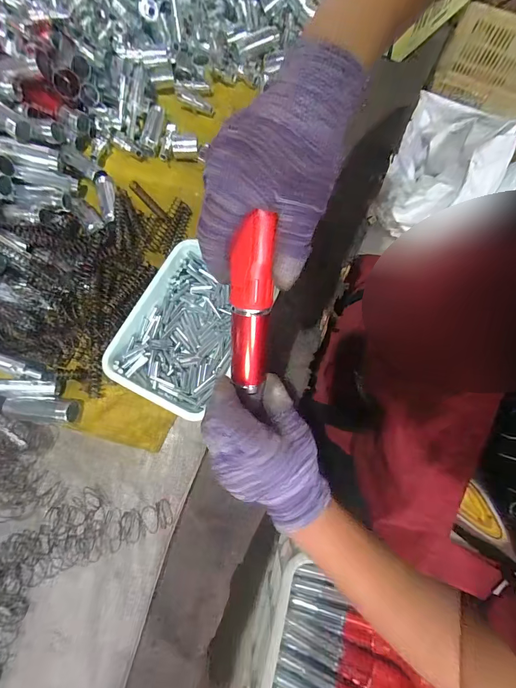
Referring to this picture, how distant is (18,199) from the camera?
0.39 meters

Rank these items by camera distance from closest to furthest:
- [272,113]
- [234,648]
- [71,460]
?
[272,113] → [71,460] → [234,648]

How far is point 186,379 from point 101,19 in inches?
18.64

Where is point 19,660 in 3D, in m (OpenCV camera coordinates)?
(-0.210, 0.279, 0.293)

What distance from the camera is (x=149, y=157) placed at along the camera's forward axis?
45.5 cm

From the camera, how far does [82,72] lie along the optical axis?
16.89 inches

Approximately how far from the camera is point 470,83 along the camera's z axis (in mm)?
919

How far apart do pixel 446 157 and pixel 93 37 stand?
931 millimetres

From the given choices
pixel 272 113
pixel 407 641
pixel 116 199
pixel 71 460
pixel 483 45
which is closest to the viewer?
pixel 272 113

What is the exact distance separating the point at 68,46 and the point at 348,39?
0.35 metres

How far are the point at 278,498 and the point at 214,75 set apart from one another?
1.861 ft

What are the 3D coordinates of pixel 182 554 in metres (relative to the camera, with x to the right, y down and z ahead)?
(-0.072, 0.199, 0.315)

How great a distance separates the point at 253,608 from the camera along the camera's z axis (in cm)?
86.1

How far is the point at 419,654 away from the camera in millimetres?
272

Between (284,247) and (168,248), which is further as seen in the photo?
(168,248)

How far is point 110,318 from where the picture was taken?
0.36m

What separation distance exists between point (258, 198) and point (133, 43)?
1.486 ft

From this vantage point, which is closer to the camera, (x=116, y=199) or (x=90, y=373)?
(x=90, y=373)

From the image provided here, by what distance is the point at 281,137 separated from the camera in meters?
0.18

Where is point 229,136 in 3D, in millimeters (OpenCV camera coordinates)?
(-16, -116, 186)

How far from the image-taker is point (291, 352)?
375mm

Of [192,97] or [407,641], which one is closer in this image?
[407,641]

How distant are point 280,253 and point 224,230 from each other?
0.04 m
